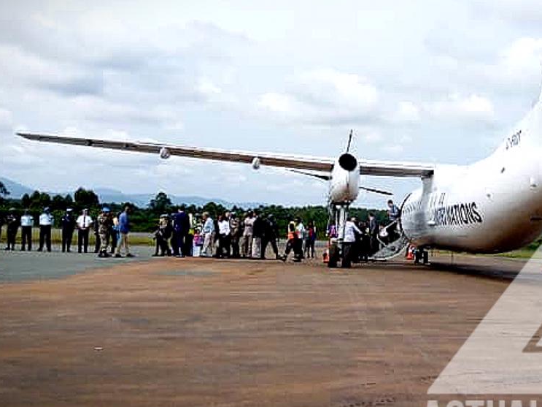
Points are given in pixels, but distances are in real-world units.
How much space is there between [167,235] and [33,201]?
141ft

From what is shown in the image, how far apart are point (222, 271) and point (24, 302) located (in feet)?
31.2

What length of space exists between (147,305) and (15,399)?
6288mm

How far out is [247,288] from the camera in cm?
1559

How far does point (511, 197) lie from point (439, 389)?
11007mm

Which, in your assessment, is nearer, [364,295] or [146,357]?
[146,357]

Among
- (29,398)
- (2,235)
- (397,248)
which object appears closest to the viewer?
(29,398)

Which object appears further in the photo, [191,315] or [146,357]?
[191,315]

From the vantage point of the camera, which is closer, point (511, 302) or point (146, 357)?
point (146, 357)

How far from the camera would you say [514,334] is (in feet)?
33.3

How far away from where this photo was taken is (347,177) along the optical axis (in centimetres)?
2383

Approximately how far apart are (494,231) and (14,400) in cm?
1476

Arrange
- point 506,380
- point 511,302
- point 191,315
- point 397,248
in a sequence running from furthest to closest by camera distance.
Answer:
point 397,248, point 511,302, point 191,315, point 506,380

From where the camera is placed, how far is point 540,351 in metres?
8.81

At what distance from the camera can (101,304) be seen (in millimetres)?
12010

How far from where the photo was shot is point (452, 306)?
1339cm

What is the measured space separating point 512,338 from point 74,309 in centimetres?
612

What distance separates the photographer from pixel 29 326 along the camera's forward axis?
945 centimetres

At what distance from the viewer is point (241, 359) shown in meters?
7.77

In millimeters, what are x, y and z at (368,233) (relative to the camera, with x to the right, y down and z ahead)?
(4211, 1293, 33225)

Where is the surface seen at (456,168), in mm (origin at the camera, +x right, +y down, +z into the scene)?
(6146, -1165, 25331)

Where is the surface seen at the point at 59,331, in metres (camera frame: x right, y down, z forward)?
(-2.53, 1.52, 9.14)

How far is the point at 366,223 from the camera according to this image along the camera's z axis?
1467 inches
